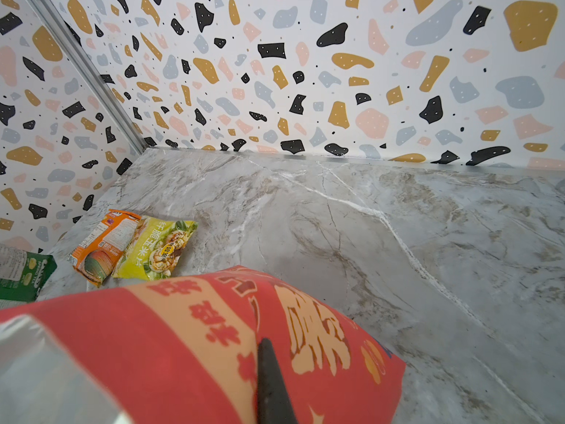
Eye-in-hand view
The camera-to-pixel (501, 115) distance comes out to 40.6 cm.
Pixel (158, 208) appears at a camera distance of 54.9 cm.
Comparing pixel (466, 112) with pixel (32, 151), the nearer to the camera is pixel (466, 112).
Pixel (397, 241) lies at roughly 38.5 cm from the camera.
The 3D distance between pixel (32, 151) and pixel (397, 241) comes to 80.9 cm.
